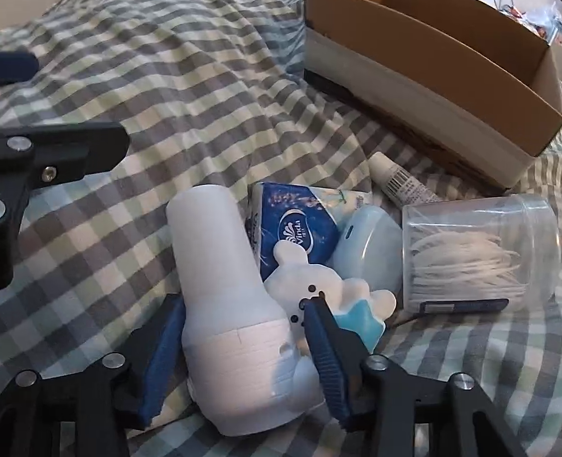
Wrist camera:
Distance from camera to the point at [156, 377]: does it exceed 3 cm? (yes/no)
Yes.
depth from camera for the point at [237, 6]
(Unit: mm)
239 mm.
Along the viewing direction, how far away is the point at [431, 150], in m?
0.232 m.
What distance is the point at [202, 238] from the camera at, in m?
0.109 m.
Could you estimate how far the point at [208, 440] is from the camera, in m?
0.092 m.
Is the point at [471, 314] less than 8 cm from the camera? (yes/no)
No.
